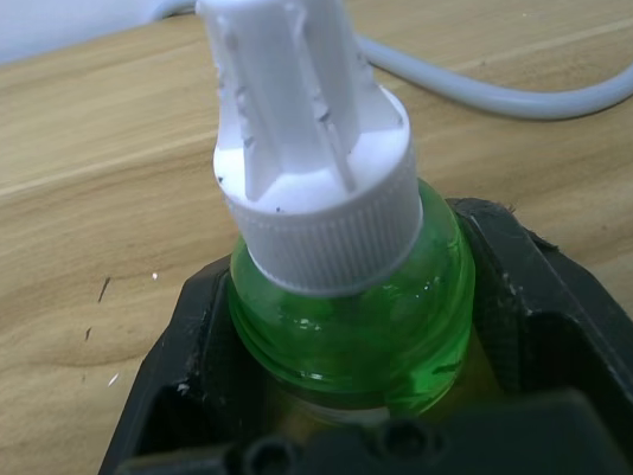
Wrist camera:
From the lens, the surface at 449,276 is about 3 inches away.
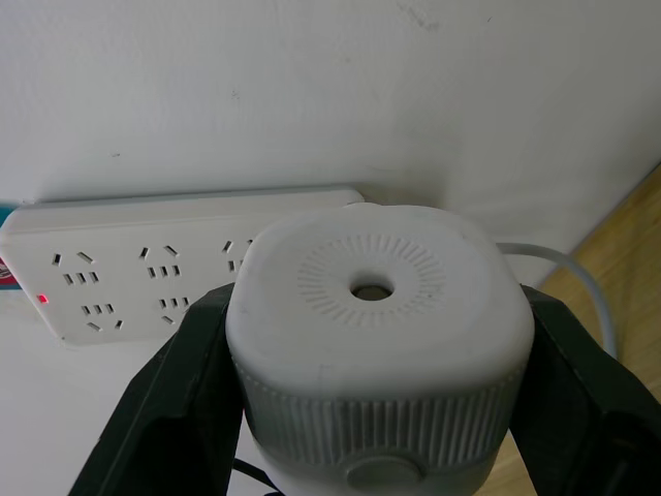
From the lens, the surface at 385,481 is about 3 inches away.
